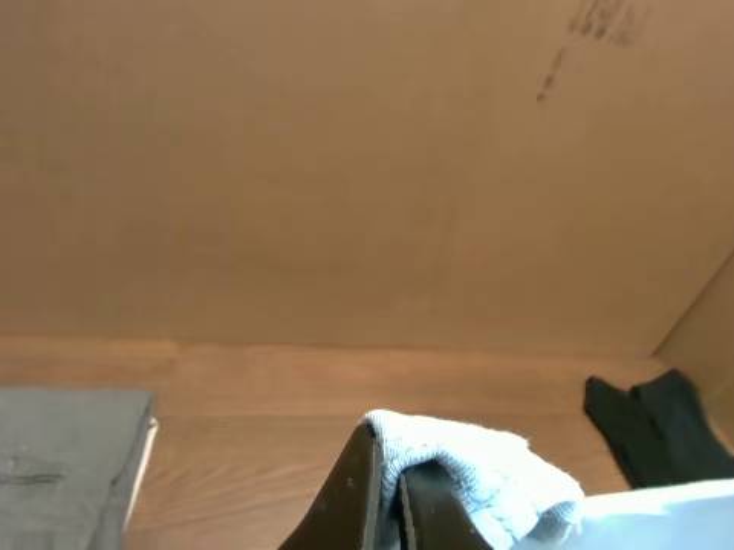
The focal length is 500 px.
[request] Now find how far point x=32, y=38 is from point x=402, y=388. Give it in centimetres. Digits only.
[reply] 72.7
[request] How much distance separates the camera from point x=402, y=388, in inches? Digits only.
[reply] 35.9
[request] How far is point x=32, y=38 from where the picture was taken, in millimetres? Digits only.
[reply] 551
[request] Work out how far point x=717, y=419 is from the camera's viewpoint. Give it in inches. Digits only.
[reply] 40.6
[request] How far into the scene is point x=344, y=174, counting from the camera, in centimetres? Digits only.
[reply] 72.6
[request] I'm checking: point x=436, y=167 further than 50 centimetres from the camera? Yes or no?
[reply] yes
